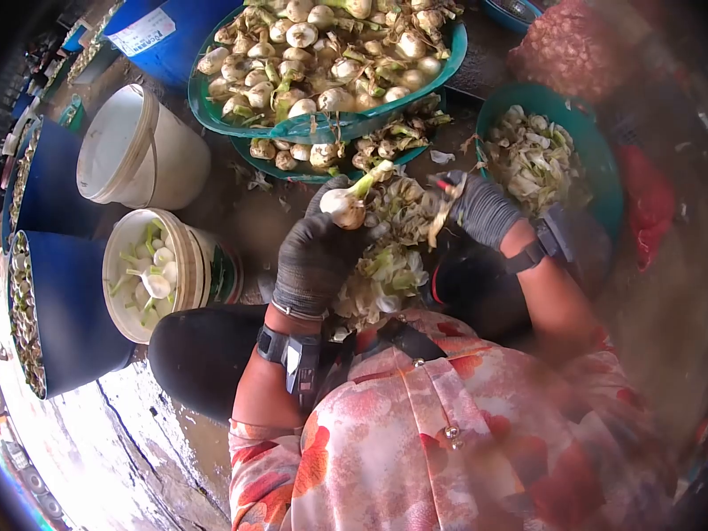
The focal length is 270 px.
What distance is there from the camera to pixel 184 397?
0.899 feet

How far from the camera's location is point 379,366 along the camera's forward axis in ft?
0.988

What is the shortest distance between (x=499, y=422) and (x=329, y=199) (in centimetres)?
27.2

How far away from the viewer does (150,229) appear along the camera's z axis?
540 mm

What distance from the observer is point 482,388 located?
19.8cm

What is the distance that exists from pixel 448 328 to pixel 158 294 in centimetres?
54.6

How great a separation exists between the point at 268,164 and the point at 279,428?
537 mm

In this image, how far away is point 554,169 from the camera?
0.548 m

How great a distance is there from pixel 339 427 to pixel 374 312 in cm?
49.0

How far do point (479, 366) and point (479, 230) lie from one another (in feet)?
0.537

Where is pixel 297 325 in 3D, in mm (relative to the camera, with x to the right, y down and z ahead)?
(-64, 67, 295)

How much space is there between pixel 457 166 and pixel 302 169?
44.1 cm

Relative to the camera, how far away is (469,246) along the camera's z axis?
0.576 m

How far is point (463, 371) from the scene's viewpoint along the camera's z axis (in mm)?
222

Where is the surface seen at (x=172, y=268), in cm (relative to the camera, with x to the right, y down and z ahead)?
(-39.2, 0.4, 49.3)

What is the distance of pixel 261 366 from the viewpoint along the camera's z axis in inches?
11.31

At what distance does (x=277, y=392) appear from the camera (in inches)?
10.87

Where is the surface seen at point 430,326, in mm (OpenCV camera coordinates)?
(105, 84, 359)
